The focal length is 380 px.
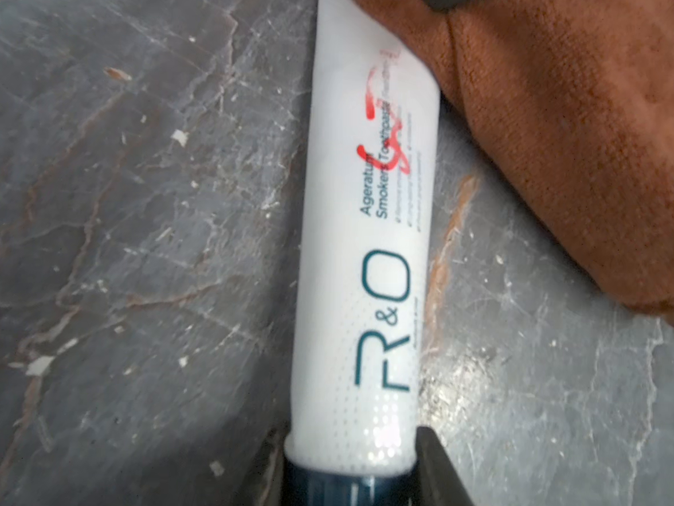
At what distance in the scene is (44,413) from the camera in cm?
9.1

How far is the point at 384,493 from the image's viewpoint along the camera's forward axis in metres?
0.078

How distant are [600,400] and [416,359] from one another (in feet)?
0.257

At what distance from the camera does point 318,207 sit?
0.101 meters

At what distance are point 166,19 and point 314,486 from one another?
13.0cm

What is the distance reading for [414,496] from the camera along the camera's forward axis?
8.6 cm

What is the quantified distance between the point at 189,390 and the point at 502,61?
12.5 centimetres

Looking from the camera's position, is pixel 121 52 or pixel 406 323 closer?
pixel 406 323

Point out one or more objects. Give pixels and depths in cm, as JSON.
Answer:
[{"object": "white toothpaste tube", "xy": [364, 263], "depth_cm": 9.2}, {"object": "brown cloth", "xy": [596, 114], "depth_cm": 10.6}]

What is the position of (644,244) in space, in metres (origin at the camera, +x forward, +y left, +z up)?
(0.110, -0.090, 0.002)

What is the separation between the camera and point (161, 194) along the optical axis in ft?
0.355

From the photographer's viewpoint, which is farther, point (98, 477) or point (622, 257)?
point (622, 257)

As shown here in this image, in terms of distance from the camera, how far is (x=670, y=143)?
0.357 ft

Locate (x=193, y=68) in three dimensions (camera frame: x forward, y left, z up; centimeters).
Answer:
(11.9, 4.4, 5.4)

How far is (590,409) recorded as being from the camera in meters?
0.124

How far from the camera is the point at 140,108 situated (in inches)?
4.41

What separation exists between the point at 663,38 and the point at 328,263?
13.1 centimetres
